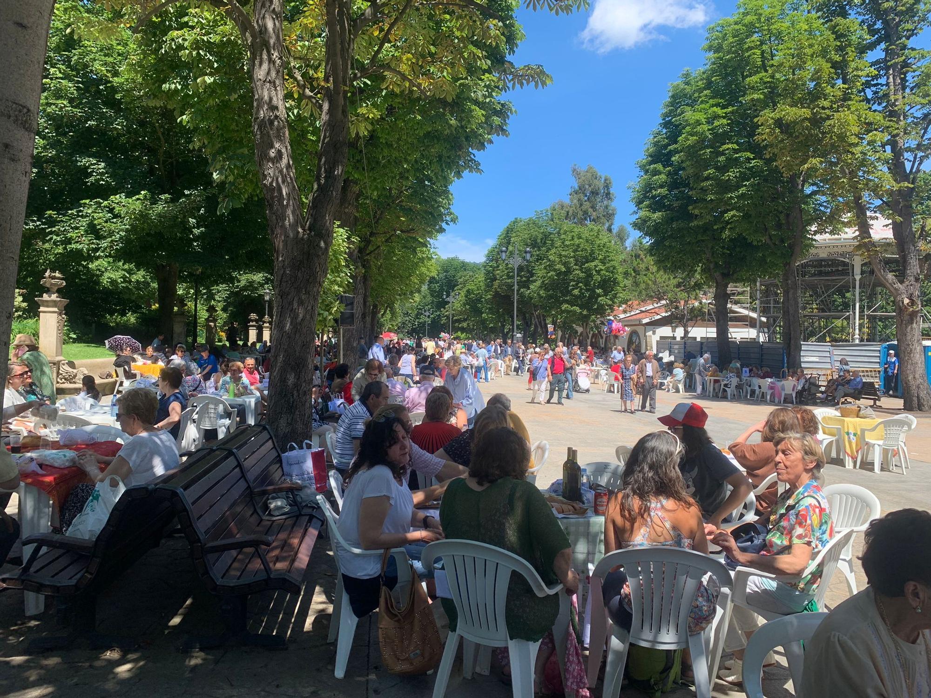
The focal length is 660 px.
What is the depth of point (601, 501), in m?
4.195
